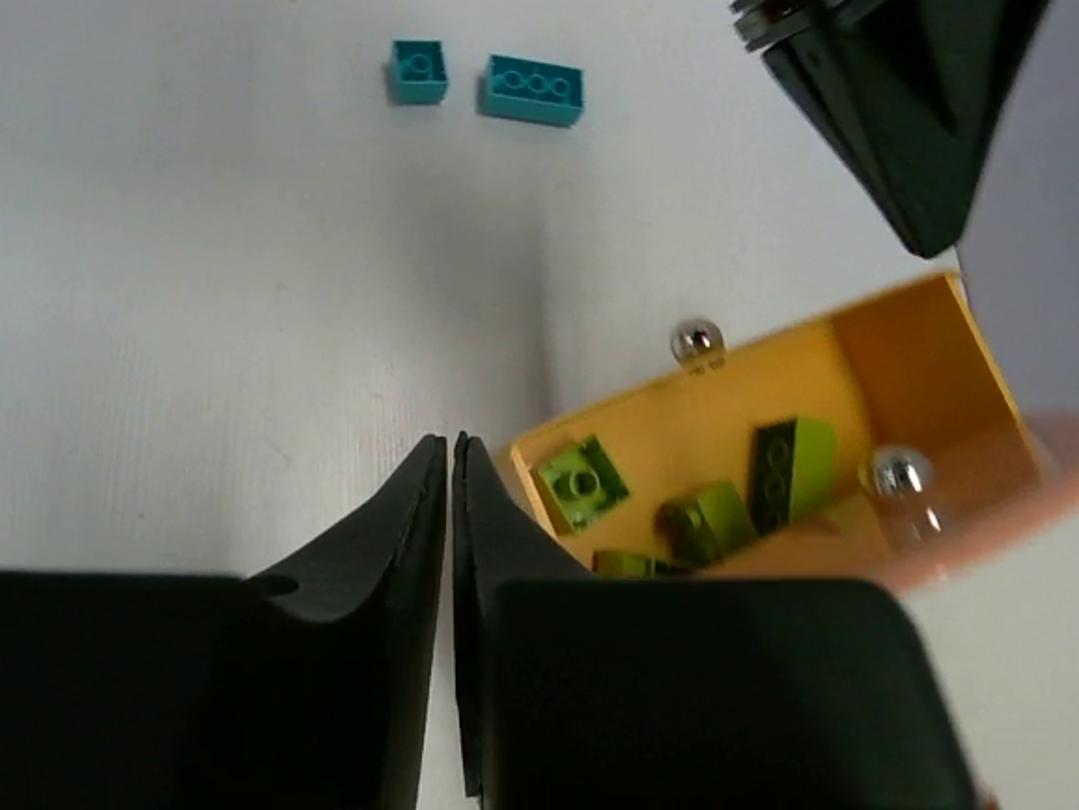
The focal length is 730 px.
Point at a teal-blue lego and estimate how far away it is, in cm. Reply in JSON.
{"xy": [525, 90], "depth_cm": 47.3}
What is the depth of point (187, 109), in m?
0.43
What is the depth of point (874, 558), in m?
0.20
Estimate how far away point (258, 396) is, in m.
0.40
